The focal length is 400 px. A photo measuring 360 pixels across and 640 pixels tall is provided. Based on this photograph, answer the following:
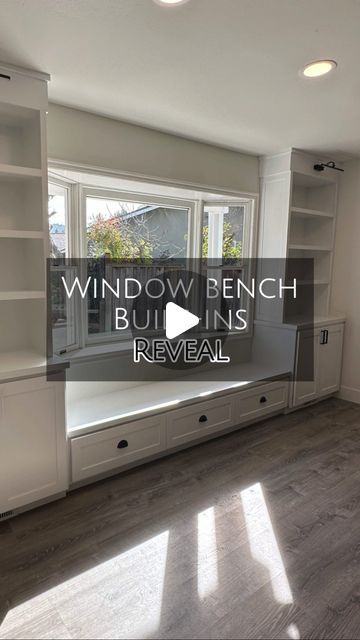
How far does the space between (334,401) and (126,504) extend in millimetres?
2766

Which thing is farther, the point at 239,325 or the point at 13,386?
the point at 239,325

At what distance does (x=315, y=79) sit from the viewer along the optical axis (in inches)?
87.3

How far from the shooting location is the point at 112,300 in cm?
342

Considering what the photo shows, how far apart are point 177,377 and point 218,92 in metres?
2.29

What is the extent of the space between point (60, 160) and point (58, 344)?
1.33 meters

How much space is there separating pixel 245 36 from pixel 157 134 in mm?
1459

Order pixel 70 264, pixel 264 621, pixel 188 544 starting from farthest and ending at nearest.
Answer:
pixel 70 264 → pixel 188 544 → pixel 264 621

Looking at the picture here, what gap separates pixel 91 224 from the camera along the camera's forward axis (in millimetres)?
3191

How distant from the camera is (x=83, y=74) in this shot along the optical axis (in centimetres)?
220

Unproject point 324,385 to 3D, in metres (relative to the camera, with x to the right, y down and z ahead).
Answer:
(1.52, 0.69, 4.18)

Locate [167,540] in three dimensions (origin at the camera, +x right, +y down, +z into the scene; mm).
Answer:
(-67, 1180, 2129)

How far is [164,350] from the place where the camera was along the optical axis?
364cm

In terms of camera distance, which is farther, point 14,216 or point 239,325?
point 239,325

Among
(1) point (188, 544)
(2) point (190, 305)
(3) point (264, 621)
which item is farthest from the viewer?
(2) point (190, 305)

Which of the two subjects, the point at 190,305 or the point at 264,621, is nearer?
the point at 264,621

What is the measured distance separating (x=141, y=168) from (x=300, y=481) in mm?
2583

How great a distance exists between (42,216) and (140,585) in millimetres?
2000

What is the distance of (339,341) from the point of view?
4215mm

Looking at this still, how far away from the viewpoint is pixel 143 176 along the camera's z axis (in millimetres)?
3096

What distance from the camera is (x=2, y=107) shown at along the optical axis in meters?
2.19

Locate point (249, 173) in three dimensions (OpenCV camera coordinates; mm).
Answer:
(677, -1428, 3877)

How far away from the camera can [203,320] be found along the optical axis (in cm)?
401
